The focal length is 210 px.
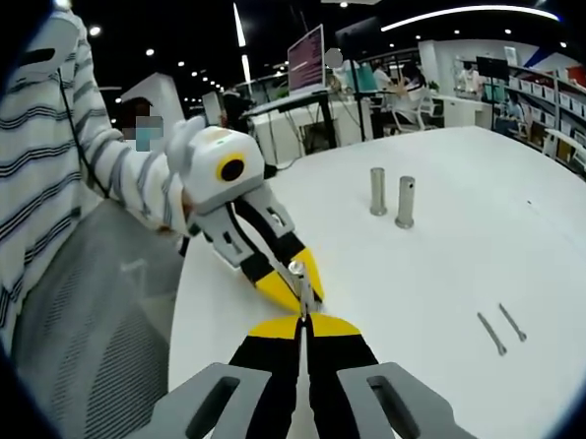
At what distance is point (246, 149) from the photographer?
158 millimetres

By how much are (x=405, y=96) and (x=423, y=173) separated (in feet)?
6.957

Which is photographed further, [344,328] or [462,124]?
[462,124]

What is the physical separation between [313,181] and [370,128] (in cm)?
191.8

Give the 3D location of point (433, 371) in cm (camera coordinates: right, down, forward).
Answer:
(10.6, 11.5, 9.8)

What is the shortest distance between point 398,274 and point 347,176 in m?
0.254

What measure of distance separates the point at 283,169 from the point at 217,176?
0.367m

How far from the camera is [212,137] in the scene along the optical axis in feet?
0.506

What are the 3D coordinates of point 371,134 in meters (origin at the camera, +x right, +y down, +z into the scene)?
(0.831, -0.908, 1.978)

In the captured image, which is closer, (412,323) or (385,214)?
(412,323)

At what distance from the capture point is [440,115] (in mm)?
2482

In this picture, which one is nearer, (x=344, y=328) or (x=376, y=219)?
(x=344, y=328)

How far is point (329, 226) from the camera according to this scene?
0.279 meters

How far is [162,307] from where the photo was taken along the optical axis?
0.724 ft

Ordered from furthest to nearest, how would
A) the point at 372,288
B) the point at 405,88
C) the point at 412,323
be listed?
the point at 405,88
the point at 372,288
the point at 412,323

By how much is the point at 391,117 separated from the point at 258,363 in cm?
245.5

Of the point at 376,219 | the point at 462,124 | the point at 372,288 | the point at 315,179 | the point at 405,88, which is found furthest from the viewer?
the point at 462,124

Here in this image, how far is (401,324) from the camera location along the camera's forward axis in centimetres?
14.4

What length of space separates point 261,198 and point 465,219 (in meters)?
0.271

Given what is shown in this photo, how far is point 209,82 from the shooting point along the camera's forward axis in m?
4.357

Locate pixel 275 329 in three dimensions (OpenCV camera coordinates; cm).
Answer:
(-0.9, 5.2, 8.9)

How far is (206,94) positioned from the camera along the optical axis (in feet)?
14.813

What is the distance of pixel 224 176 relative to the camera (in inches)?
6.35
